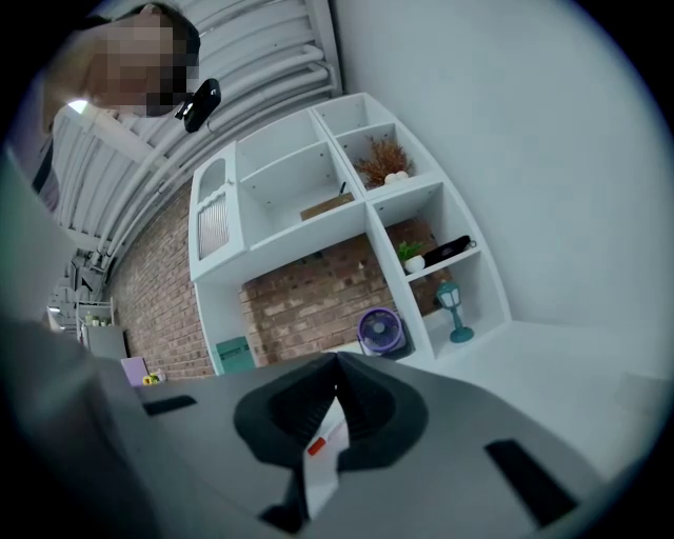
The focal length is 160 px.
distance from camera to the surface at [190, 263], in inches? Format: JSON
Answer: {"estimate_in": 19.5}
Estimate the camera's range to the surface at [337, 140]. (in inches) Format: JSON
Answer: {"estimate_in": 20.1}
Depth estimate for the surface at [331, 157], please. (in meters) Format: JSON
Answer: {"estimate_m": 0.566}
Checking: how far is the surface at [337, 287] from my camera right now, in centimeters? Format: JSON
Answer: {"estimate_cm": 72.9}
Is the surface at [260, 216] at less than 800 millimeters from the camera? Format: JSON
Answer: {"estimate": true}
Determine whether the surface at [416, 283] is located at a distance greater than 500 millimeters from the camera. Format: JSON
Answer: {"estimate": true}
